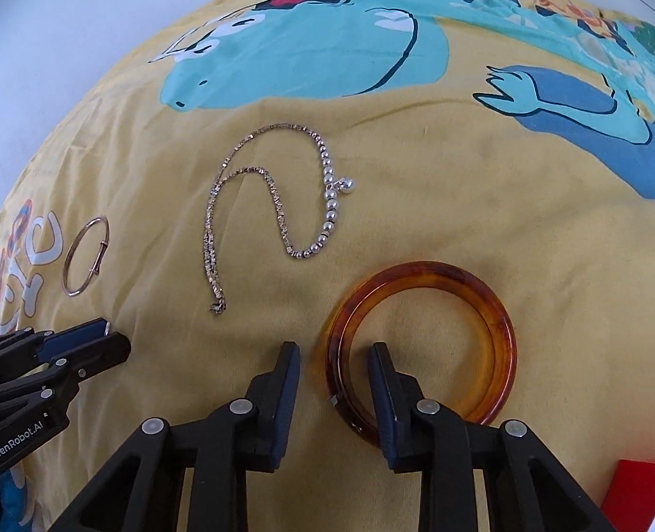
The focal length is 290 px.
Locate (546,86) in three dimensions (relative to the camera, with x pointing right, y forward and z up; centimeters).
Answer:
(16.8, 14.8, 14.2)

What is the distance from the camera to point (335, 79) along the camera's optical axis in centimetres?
18.3

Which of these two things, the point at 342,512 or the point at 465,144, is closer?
the point at 342,512

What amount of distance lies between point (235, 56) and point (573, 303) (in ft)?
1.14

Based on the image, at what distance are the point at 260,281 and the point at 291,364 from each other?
0.04m

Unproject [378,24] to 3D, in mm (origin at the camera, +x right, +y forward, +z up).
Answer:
(51, 229, 254)

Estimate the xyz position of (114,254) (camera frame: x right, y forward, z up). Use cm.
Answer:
(-14.4, 16.2, 0.9)

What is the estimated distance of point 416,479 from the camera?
8.3cm

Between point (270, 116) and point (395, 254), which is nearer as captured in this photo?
point (395, 254)

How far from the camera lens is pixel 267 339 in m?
0.12

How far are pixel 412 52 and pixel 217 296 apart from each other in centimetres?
23.5

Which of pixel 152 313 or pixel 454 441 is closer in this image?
pixel 454 441

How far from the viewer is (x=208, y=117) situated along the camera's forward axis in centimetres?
18.8

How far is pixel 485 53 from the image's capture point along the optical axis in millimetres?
178

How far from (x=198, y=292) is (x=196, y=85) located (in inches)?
8.85

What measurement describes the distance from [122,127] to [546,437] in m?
0.40

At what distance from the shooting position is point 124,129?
23.0cm

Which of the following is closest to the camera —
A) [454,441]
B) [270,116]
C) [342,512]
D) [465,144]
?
[454,441]

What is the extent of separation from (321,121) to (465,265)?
11.1cm

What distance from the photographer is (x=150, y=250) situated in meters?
0.15

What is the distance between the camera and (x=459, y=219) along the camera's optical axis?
0.12 meters

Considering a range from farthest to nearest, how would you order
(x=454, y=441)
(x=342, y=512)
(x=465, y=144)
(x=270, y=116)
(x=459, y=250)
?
1. (x=270, y=116)
2. (x=465, y=144)
3. (x=459, y=250)
4. (x=342, y=512)
5. (x=454, y=441)

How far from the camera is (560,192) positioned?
112 mm
